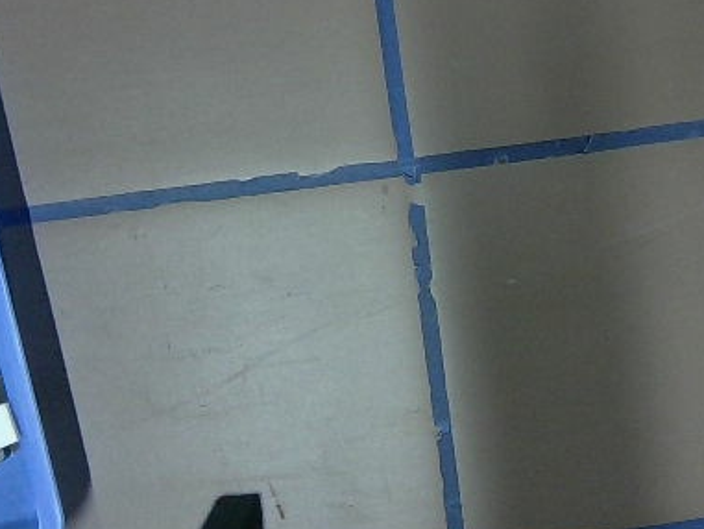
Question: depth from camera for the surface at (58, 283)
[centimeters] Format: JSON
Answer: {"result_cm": 52.0}

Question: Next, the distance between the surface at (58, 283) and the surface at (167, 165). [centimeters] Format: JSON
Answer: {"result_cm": 9.5}

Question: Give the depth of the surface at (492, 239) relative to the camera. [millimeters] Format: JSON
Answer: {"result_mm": 492}

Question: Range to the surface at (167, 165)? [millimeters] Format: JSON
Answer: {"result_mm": 496}

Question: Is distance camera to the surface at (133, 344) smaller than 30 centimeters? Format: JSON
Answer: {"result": false}

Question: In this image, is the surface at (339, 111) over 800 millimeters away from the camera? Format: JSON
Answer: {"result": false}

